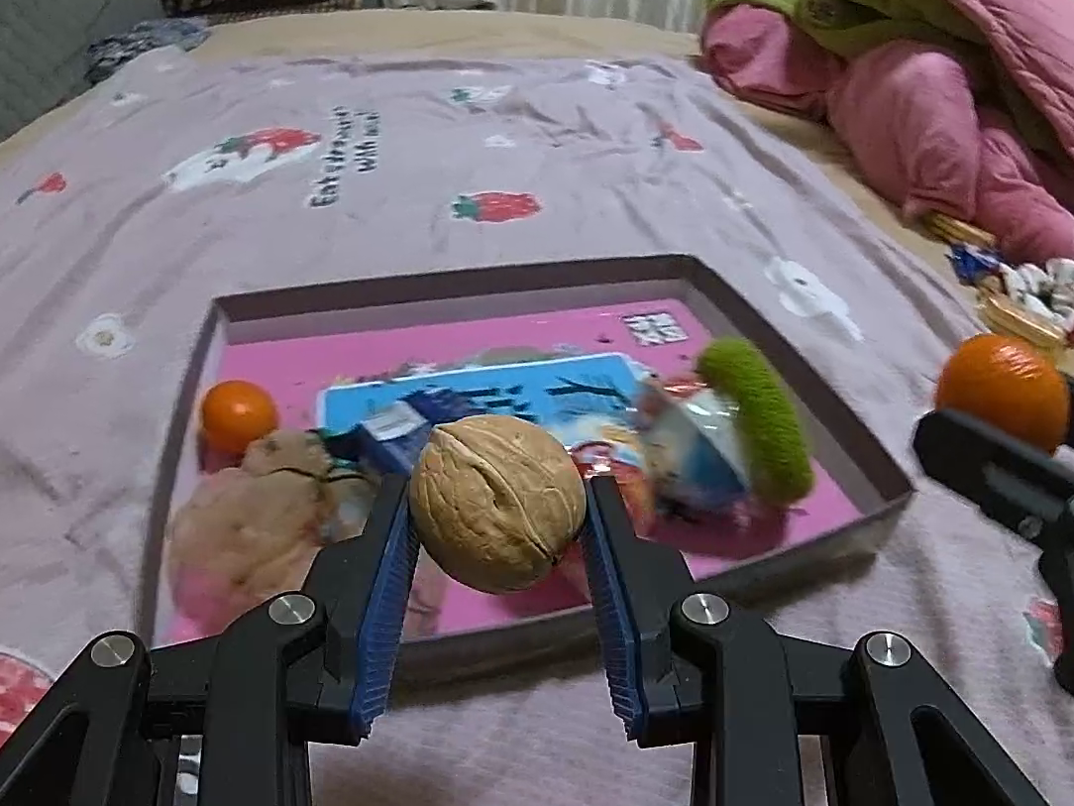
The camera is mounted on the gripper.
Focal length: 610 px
The snack wrapper is fixed in place; which horizontal direction should the blue packet be shifted to reach it?
Right.
The beige plush toy doesn't move. Which way, right or left, does the walnut need to travel in the image to reach it?
Left.
With the camera as the reference point, is the snack wrapper farther or closer than the walnut?
Farther.
Would the walnut turn out too wide for fingers spreading to 20 millimeters? Return a boolean.
True
From the camera's view, to reach the shallow grey box at (x=863, y=463), which way must the walnut travel horizontally?
Right.
